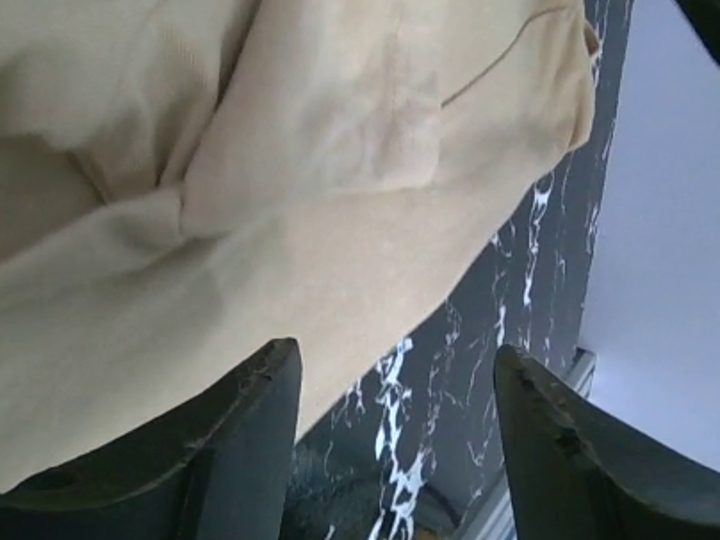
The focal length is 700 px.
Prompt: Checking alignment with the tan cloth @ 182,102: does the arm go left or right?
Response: Left.

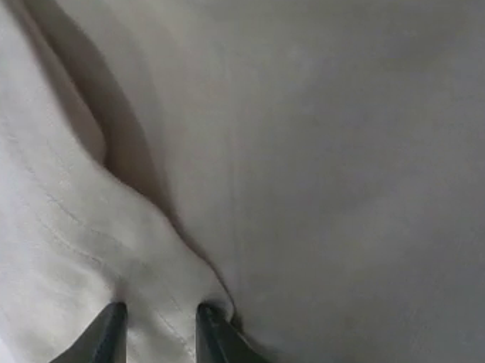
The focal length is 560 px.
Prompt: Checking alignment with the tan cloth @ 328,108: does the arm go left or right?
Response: Right.

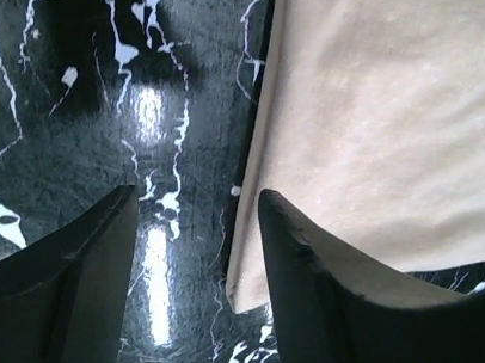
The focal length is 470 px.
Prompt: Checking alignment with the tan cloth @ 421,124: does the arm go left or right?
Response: Right.

